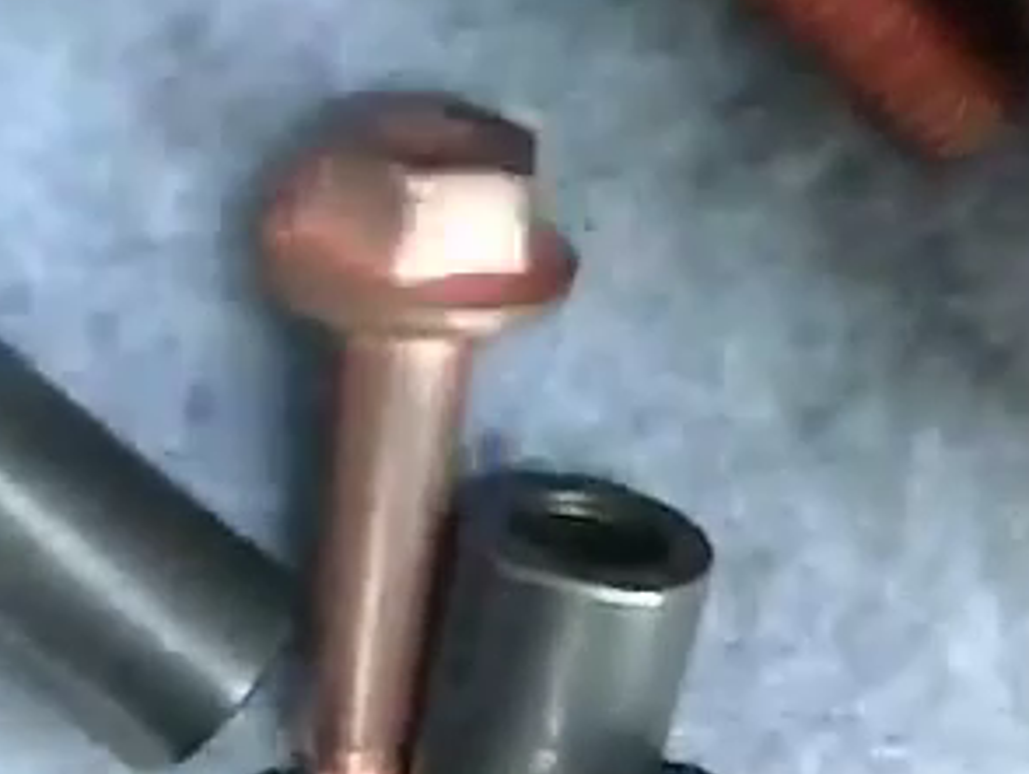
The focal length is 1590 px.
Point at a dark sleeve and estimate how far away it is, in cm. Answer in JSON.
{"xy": [554, 737], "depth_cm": 12.3}
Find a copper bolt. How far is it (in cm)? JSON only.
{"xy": [383, 506], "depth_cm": 12.4}
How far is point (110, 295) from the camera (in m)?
0.12
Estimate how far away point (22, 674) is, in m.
0.13
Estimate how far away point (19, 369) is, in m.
0.12
